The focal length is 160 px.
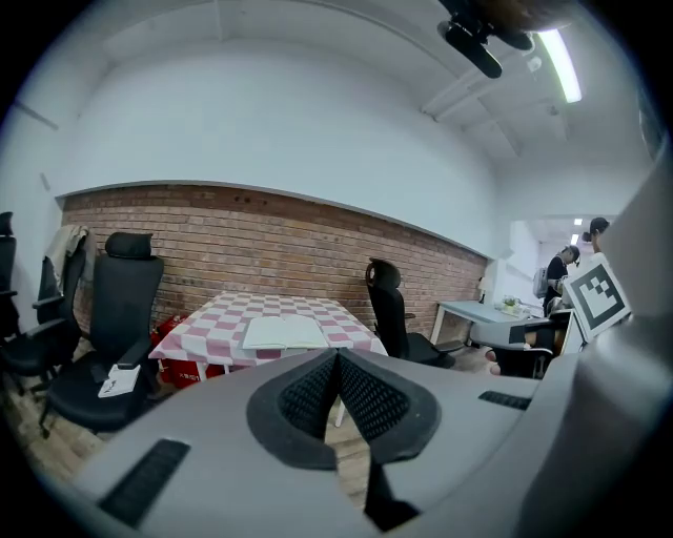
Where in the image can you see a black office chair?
(115,326)

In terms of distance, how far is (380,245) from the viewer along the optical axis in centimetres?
127.2

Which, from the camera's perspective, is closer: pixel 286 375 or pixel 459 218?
pixel 286 375

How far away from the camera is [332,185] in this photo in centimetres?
96.3

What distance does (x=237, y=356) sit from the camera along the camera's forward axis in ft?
1.462

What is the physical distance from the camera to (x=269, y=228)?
39.13 inches

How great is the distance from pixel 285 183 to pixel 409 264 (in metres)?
1.218

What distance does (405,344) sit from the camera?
32.99 inches

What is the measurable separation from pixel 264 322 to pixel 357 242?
2.840 feet

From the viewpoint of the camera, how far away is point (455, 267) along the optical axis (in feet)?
5.429

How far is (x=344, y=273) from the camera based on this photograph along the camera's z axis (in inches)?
47.17

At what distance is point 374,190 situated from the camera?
1062 millimetres

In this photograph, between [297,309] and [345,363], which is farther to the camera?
[297,309]

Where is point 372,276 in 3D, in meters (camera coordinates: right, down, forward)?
(0.241, 0.046, 1.014)

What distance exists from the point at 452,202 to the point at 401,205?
0.765 meters

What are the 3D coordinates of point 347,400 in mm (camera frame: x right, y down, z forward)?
(8, 87, 88)

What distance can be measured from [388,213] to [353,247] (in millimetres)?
367

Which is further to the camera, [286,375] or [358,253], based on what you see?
[358,253]

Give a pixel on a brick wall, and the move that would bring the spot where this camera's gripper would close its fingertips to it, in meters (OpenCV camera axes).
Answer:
(263, 236), offset (-0.486, -0.272, 0.878)
